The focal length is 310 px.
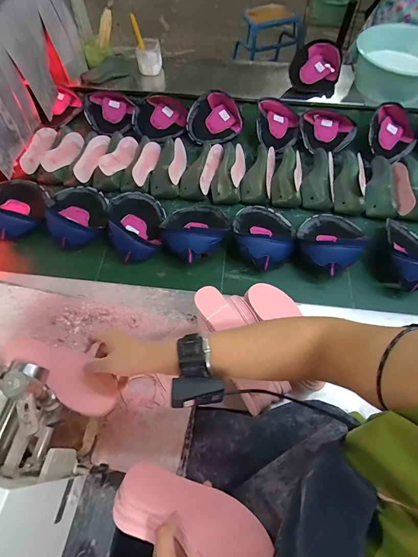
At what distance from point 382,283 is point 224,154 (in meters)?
0.58

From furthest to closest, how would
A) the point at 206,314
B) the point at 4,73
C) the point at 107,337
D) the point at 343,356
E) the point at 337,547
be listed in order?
the point at 4,73
the point at 206,314
the point at 107,337
the point at 343,356
the point at 337,547

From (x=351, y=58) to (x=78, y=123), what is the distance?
109.0 cm

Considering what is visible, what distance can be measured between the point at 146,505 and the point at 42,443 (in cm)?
17.6

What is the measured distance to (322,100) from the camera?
45.95 inches

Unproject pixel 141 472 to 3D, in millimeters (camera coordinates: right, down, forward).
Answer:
(-92, 267, 424)

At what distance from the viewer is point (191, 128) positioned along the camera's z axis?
1.01 metres

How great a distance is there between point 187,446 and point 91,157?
803 millimetres

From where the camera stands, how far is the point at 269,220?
2.776 feet

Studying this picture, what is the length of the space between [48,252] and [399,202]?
37.94 inches

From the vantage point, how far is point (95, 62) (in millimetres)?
1167

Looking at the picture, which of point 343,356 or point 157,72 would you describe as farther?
point 157,72

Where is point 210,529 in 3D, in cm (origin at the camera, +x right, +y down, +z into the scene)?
(0.2, 30.3, 37.4)

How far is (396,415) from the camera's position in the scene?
0.821 feet

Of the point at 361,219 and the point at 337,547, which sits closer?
the point at 337,547

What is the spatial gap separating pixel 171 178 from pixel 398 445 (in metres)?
0.78

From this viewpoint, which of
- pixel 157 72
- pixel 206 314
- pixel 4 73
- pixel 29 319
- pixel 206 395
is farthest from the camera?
pixel 157 72

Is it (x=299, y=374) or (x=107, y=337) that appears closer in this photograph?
(x=299, y=374)

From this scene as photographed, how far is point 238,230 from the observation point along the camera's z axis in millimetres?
757

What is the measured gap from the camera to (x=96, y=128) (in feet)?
3.32

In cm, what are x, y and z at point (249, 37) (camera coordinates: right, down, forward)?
(25.9, -155.4, 199.4)

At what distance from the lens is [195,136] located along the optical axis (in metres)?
1.01

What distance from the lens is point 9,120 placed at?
793 mm
